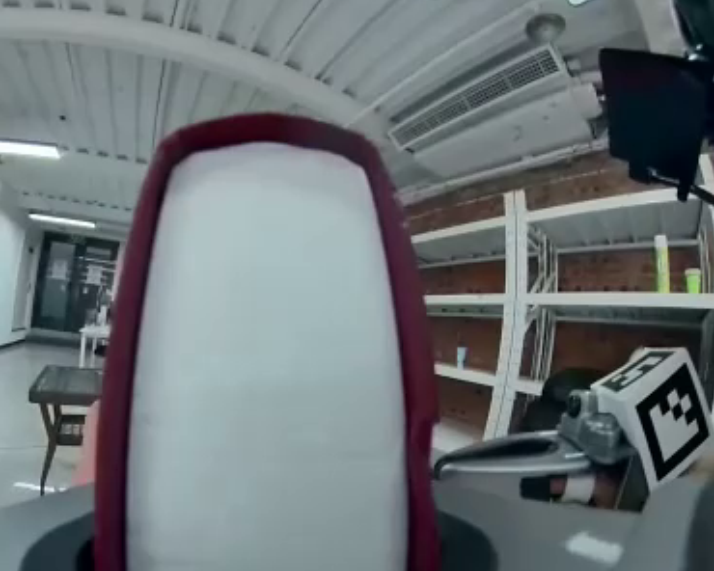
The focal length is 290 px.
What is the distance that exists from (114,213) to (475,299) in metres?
5.316

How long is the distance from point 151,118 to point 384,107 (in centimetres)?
204.0

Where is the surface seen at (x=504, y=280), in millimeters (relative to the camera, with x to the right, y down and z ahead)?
(1105, -52, 2253)

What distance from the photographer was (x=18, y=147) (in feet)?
4.475

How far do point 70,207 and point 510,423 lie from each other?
610.8 cm

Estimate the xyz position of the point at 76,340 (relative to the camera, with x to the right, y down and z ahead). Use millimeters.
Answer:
(-4820, 859, 3488)

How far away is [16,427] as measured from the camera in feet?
3.489

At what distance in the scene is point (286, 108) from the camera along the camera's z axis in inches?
88.71

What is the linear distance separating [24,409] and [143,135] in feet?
9.799

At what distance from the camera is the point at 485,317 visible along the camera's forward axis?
7.578 feet

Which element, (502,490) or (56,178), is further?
(56,178)

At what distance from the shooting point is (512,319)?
1523 mm

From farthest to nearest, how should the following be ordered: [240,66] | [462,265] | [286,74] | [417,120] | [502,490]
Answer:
[462,265] > [417,120] > [286,74] > [240,66] > [502,490]

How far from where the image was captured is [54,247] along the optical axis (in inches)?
126.86

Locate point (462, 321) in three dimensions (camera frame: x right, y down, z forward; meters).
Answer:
(0.856, 0.272, 2.450)

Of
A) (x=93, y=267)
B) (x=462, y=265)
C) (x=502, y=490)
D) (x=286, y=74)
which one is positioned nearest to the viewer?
(x=502, y=490)

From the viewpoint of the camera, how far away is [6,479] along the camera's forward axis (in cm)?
62.7

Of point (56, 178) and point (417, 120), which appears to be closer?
point (417, 120)

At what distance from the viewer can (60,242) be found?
3.289 metres

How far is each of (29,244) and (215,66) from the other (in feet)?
15.864

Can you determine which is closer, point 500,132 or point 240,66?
point 240,66

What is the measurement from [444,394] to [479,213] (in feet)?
4.956

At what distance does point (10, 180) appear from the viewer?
7.437 feet
